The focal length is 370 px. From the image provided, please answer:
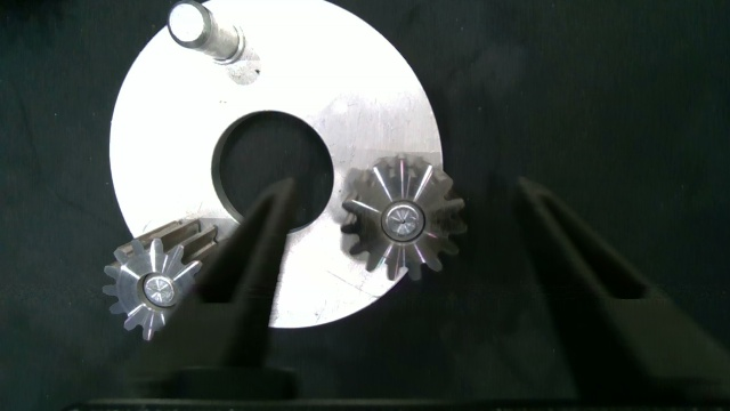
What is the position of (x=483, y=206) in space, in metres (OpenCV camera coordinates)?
(0.048, 0.000, 0.156)

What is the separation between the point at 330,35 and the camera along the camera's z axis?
0.455 ft

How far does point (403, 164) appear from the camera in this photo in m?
0.124

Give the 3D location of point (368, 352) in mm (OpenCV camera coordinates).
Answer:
(-1, 69, 174)

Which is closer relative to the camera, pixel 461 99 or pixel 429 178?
pixel 429 178

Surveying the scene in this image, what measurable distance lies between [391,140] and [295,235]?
5.6 centimetres

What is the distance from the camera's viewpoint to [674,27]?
0.456ft

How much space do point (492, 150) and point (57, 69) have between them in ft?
0.605

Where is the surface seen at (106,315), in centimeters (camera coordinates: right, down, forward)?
(-12.9, 5.3, 17.9)

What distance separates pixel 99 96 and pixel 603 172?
21.3 cm

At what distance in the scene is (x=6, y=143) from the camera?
6.41 inches

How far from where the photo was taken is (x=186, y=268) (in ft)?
0.436

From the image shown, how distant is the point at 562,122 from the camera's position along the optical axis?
0.147 meters

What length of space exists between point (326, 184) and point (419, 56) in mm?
63

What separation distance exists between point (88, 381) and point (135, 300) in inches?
3.79

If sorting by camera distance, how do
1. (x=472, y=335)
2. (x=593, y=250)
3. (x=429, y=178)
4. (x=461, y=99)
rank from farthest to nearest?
(x=472, y=335) > (x=461, y=99) > (x=429, y=178) > (x=593, y=250)

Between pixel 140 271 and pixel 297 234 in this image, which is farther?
pixel 297 234

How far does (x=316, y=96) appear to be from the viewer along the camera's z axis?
0.472 ft

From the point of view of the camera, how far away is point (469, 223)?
0.519ft

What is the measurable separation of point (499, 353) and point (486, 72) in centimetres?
12.4

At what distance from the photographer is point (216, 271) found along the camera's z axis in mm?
85

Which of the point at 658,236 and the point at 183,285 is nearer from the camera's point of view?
the point at 183,285

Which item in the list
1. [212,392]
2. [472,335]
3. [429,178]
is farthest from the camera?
[472,335]
